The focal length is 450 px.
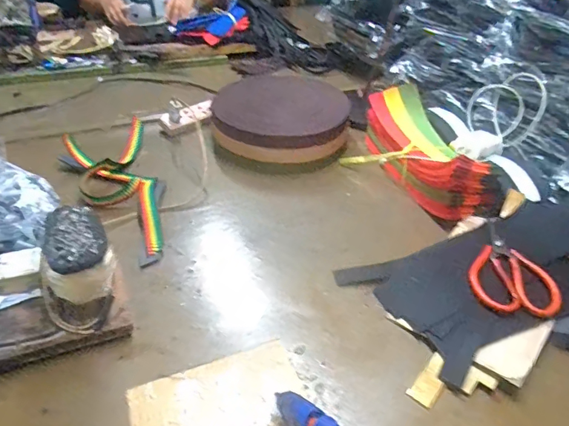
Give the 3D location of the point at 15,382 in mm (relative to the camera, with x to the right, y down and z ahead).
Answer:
(-281, 176, 471)

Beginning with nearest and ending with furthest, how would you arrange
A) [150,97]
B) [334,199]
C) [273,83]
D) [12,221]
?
[12,221] → [334,199] → [273,83] → [150,97]

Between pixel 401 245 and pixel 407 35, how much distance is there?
1.850 feet

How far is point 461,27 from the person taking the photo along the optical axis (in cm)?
86.4

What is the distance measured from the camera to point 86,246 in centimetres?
46.3

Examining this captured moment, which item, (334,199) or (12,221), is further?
(334,199)

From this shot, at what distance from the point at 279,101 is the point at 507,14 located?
42.8cm

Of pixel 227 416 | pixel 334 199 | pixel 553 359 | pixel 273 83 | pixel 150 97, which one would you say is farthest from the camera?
pixel 150 97

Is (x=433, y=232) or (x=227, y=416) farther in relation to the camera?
(x=433, y=232)

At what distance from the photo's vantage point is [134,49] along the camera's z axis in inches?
43.92

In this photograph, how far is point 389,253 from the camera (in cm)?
62.6

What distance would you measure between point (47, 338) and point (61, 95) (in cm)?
72.0

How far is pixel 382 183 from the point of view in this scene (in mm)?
775

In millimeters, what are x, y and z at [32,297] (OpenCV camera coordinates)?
(-293, 99, 527)

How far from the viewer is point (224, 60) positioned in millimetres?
1148

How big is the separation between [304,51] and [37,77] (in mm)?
646

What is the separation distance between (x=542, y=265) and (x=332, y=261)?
0.268 metres

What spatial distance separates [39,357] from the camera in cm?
48.6

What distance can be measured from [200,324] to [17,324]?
200mm

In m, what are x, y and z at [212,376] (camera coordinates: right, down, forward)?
(-0.077, 0.175, 0.484)

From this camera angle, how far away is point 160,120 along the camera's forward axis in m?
0.909

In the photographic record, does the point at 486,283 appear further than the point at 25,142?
No

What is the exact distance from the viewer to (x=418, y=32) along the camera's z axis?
0.965 metres
